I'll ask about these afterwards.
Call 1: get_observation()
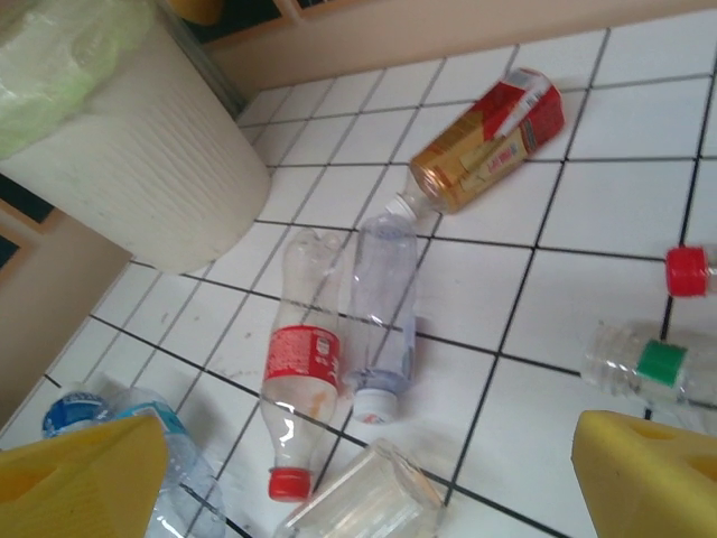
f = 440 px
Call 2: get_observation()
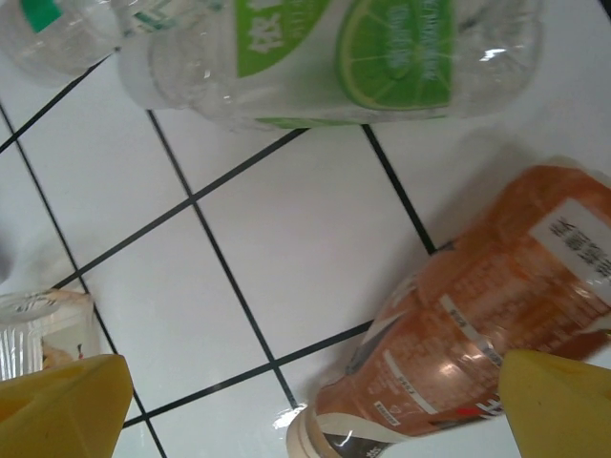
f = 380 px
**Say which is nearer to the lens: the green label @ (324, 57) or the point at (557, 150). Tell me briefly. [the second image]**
The green label @ (324, 57), it seems.

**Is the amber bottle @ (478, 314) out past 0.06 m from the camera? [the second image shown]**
yes

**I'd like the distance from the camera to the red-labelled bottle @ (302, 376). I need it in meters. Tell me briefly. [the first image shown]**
Approximately 0.342 m.

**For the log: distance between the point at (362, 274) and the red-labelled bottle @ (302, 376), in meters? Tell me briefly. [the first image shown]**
Around 0.102 m, point to point.

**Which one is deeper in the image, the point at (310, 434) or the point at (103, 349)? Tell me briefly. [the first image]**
The point at (103, 349) sits farther back.

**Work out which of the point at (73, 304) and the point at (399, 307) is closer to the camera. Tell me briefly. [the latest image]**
The point at (399, 307) sits closer.

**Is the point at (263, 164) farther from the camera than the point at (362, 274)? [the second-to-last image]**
yes

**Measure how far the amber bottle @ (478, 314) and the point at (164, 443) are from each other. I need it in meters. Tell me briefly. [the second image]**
Best guess: 0.211 m.

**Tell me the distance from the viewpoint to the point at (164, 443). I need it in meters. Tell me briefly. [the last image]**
0.231 m from the camera.

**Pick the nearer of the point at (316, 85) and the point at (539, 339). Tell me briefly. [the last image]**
The closer one is the point at (539, 339).

